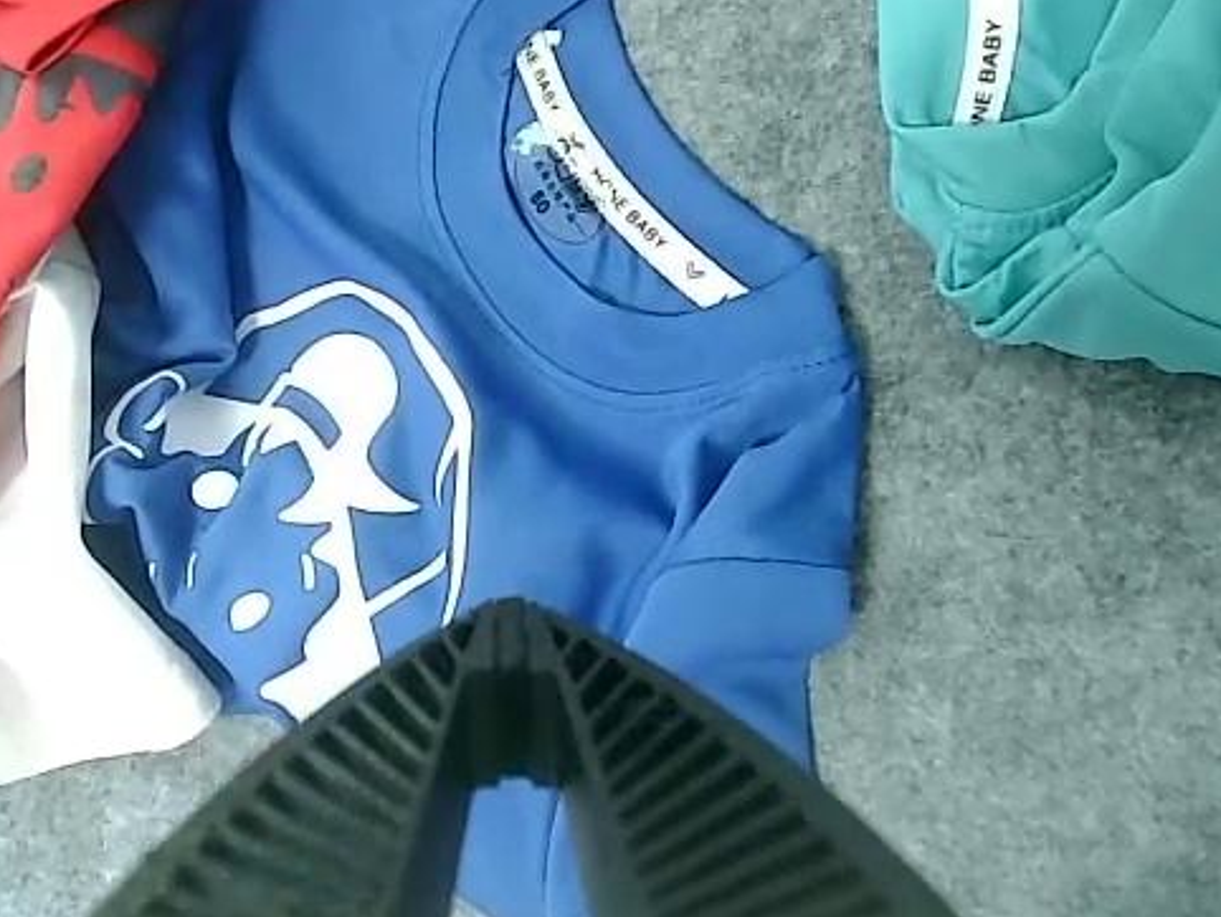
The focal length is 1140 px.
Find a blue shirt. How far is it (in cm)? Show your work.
Position in the image: (409, 391)
Opposite edges: (94, 254), (836, 315)
Span in pixels = sqrt((836 - 94)**2 + (315 - 254)**2) = 745 px
Physical span ~ 20.2 cm
Distance = focal length * physical span / span in pixels = 1140 * 20.2 / 745 = 30.9 cm
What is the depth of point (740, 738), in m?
0.103
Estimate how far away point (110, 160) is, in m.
0.310
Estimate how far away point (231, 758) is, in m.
0.315
